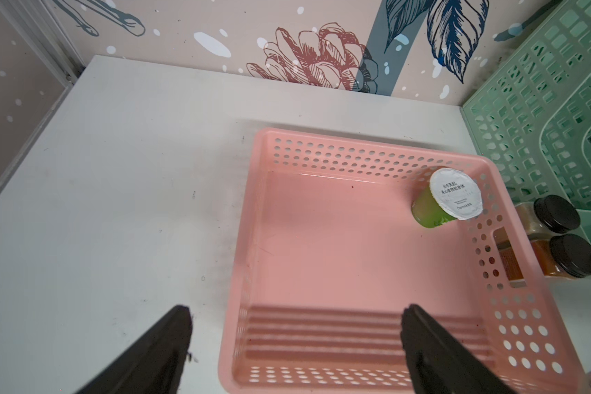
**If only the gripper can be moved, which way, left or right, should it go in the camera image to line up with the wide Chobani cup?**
Right

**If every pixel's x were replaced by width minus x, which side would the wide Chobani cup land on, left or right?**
Left

